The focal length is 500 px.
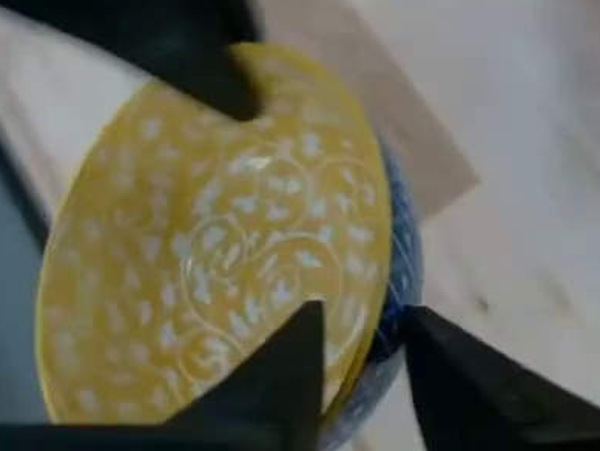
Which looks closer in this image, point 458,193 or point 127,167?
point 127,167

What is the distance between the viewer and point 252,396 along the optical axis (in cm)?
6.6

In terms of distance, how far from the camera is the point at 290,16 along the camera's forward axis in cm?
26.5

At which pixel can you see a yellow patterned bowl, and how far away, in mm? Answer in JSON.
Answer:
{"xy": [205, 252], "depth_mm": 141}

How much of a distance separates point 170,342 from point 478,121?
0.178 metres

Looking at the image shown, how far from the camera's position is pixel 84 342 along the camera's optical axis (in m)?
0.129

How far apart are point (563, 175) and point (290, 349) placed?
19.4 centimetres

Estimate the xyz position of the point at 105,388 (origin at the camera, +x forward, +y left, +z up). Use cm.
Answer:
(12.4, 4.8, -4.0)

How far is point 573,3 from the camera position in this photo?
0.225 metres

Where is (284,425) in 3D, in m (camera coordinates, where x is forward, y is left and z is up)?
(0.060, 0.002, -0.024)

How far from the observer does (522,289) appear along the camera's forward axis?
229 mm

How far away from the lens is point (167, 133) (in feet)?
0.467

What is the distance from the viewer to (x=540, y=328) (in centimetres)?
22.5

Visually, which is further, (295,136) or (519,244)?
(519,244)

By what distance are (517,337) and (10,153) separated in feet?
1.039

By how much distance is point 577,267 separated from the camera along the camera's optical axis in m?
0.222

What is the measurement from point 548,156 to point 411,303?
16.3cm

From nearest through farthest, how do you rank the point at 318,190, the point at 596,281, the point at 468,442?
the point at 468,442 → the point at 318,190 → the point at 596,281
